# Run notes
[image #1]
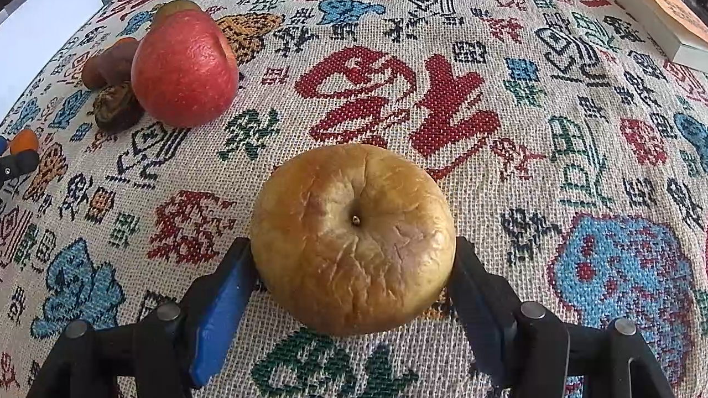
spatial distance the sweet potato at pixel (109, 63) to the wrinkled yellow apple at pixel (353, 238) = 0.244 m
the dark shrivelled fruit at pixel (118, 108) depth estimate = 0.192 m
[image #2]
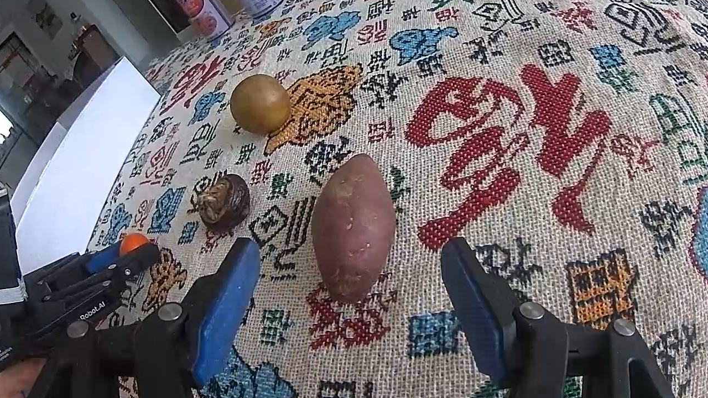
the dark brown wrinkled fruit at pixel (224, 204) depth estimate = 0.214 m
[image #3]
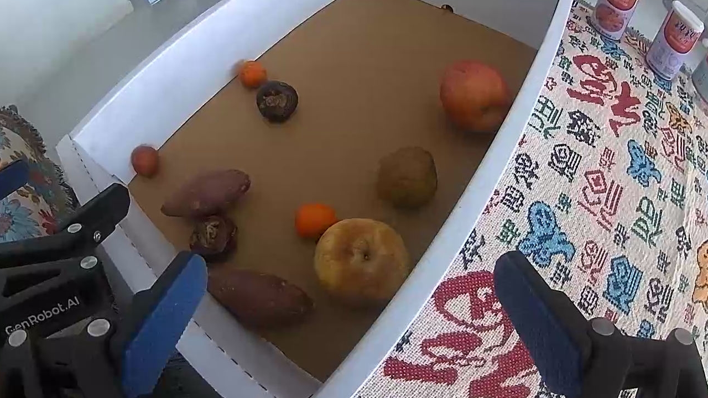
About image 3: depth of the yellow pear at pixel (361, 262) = 0.216 m
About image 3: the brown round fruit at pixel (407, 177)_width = 0.050 m
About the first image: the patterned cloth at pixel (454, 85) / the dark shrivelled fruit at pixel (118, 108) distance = 0.222 m
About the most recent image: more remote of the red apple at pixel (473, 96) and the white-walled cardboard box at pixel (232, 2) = the white-walled cardboard box
